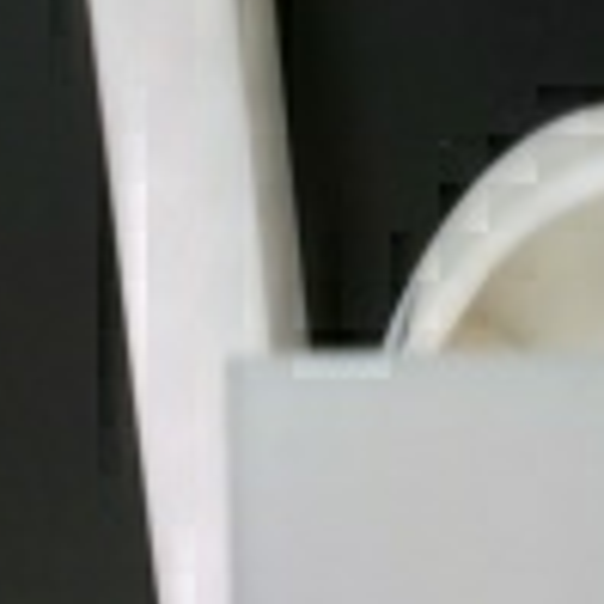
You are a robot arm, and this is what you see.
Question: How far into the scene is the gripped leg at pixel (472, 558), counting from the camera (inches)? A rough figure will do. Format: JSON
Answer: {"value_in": 3}

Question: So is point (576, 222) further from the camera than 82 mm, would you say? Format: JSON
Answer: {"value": true}

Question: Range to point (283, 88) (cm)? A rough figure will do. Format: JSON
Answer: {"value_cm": 17}

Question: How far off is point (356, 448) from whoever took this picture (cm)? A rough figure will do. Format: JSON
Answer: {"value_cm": 7}

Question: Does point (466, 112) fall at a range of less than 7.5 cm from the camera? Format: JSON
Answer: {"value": false}

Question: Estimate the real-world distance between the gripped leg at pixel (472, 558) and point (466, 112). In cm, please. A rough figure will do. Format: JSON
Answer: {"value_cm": 10}

